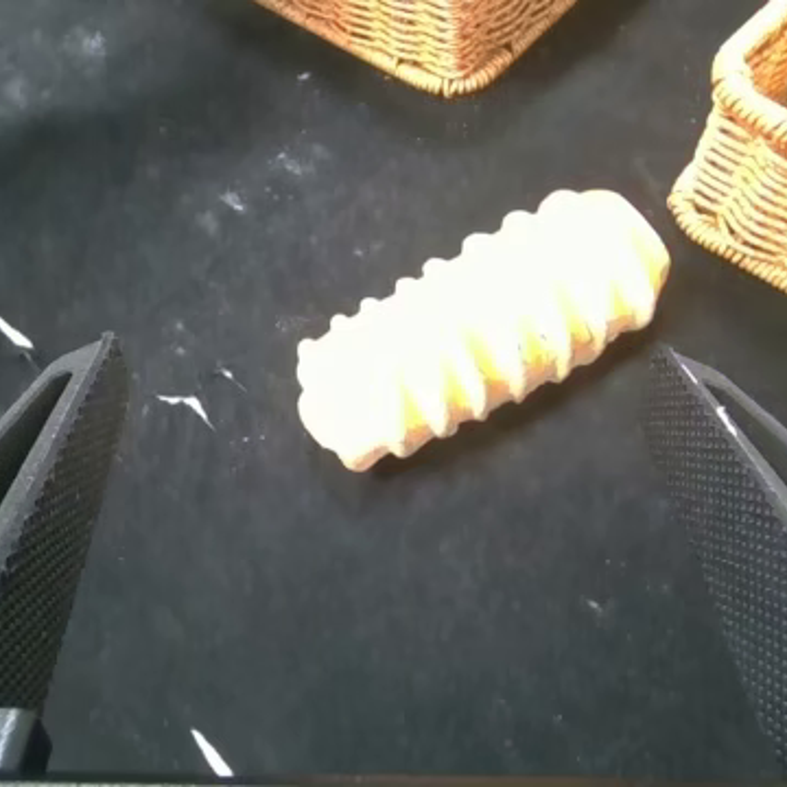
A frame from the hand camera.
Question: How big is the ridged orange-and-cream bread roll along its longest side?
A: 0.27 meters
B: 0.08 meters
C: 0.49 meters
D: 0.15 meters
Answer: D

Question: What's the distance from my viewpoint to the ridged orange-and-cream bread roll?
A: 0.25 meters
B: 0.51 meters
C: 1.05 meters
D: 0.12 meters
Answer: A

